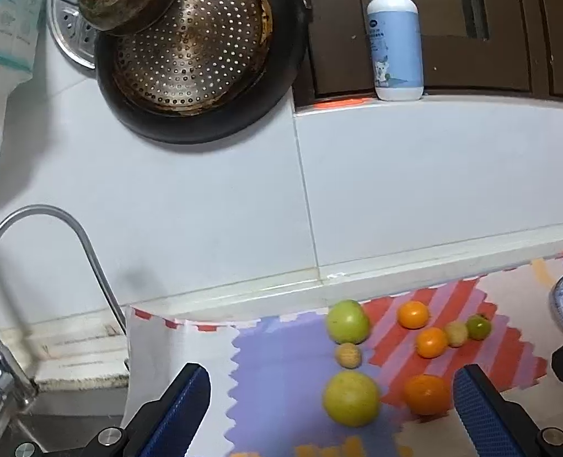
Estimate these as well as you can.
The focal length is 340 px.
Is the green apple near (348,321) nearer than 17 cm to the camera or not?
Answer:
No.
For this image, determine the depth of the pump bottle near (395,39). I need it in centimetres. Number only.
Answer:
31.8
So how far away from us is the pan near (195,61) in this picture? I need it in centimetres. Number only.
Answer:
28.2
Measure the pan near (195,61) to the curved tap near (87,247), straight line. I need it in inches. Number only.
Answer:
7.8
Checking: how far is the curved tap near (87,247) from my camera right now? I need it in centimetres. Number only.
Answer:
29.0
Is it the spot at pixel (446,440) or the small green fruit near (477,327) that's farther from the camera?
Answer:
small green fruit near (477,327)
